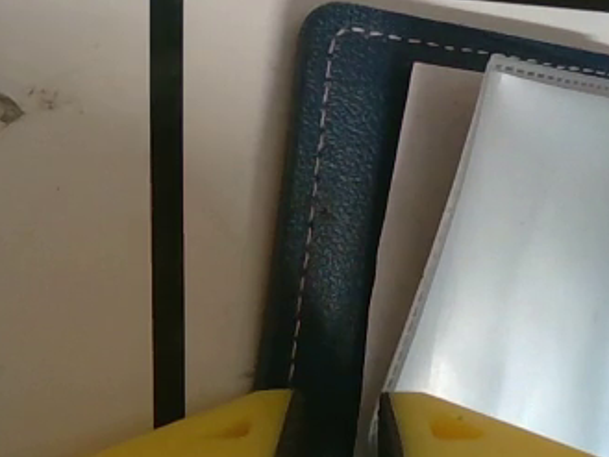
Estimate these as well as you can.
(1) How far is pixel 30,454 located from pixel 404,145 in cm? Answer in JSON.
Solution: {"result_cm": 5.8}
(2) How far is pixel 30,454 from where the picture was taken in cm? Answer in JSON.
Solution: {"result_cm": 8.4}
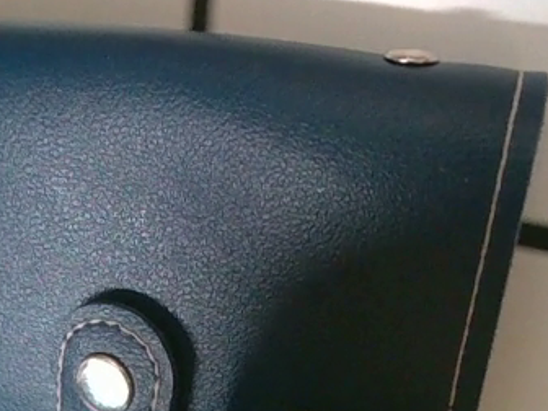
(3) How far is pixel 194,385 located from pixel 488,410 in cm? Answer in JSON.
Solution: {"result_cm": 4.2}
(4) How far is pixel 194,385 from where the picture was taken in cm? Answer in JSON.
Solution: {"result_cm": 9.2}
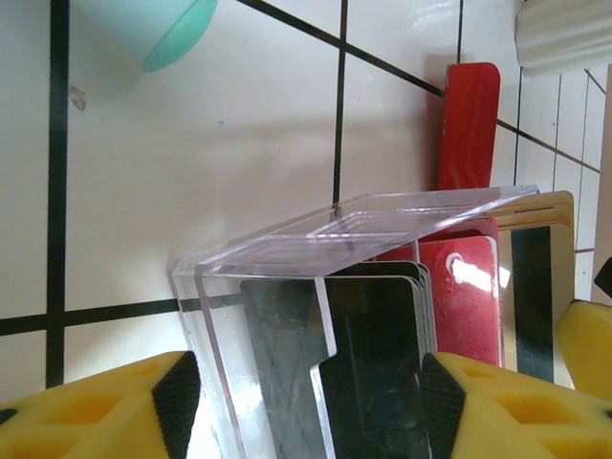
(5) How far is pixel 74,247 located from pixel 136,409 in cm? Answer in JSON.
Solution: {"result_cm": 5.1}
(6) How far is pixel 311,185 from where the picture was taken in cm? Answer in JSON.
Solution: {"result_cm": 14.9}
